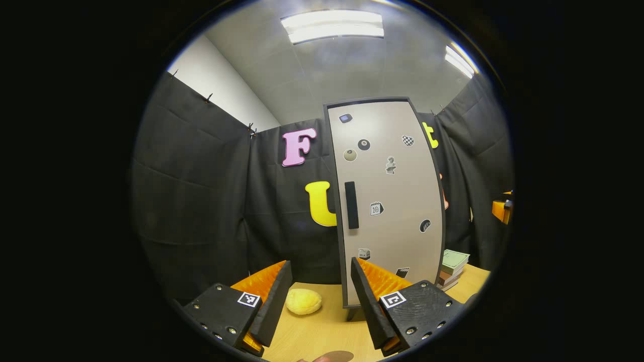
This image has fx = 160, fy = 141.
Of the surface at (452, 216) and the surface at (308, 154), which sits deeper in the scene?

The surface at (308, 154) is the more distant one.

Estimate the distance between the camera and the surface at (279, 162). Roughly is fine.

That's 1231 millimeters.

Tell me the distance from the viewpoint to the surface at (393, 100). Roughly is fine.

The surface at (393, 100) sits about 533 millimeters away.

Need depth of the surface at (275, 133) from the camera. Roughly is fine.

That's 1342 millimeters.

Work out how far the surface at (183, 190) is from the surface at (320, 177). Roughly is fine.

Roughly 935 millimeters.

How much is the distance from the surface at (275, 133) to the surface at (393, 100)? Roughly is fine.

Around 1083 millimeters.

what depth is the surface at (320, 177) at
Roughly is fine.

Approximately 1097 millimeters.

